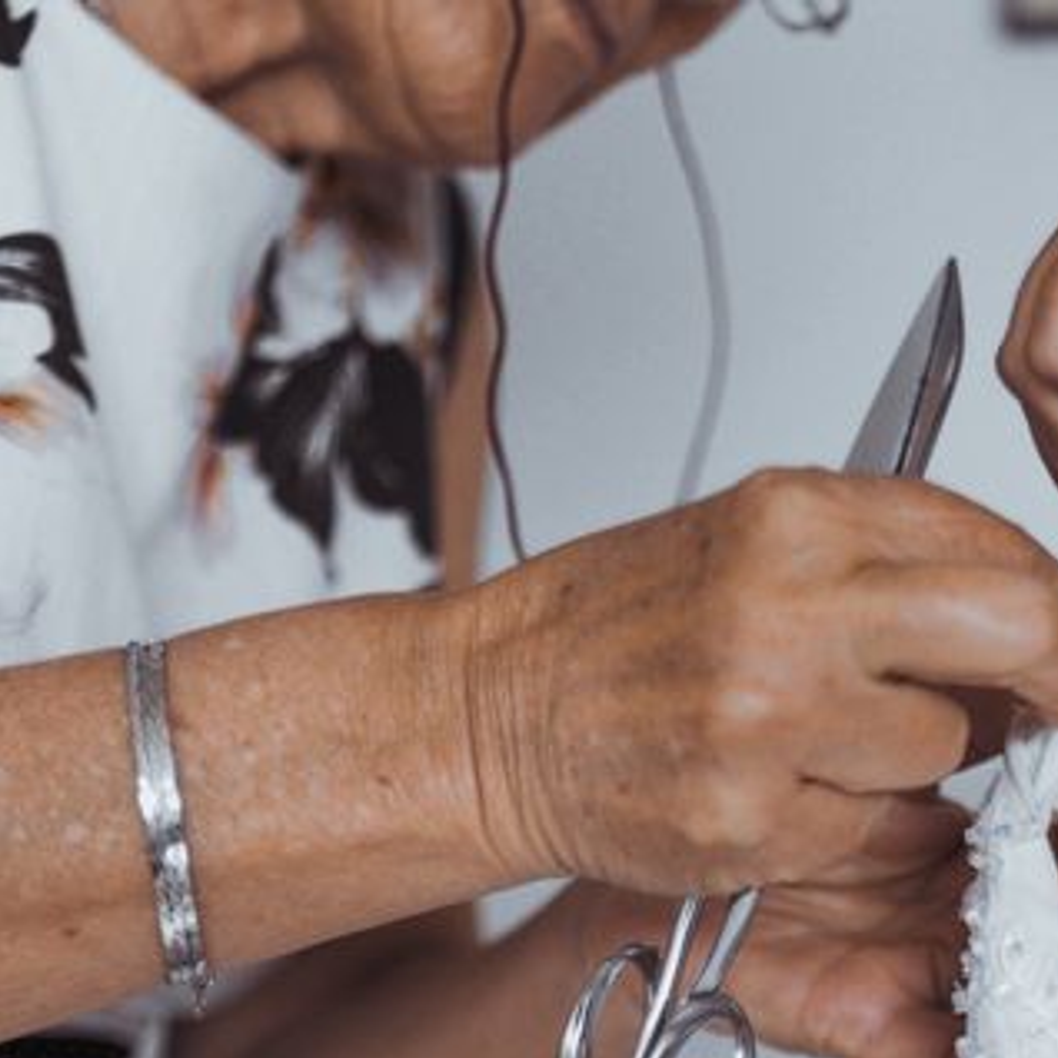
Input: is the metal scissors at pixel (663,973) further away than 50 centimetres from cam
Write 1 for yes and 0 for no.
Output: 1
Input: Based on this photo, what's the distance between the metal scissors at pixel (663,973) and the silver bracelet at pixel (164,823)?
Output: Approximately 9.4 centimetres.
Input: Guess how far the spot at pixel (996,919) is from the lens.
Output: Approximately 75.9 centimetres.
